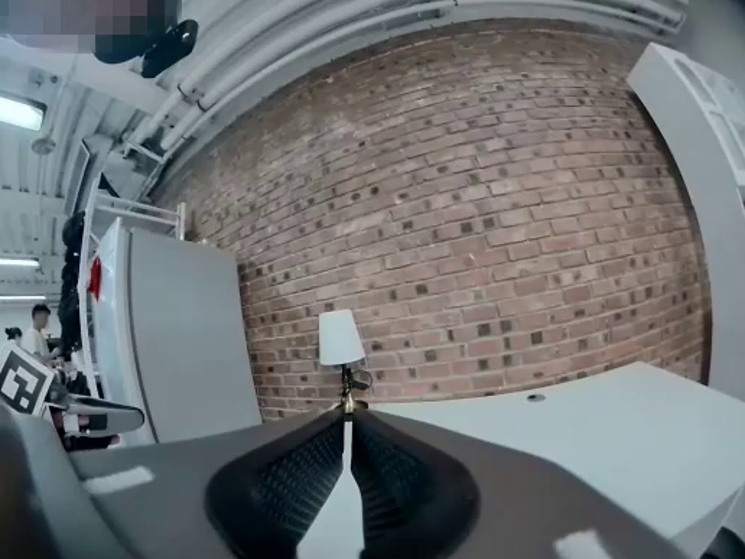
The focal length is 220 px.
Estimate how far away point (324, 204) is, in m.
0.878
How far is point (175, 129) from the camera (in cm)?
100.6
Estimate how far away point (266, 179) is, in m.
1.002
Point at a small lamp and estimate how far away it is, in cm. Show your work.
Pixel: (340, 340)
Endpoints: (319, 361), (358, 361)
Apparent size = 358 - 319 = 39 px
Real size ≈ 13.3 cm
Depth = focal length × real size / apparent size = 220 × 13.3 / 39 = 75.0 cm
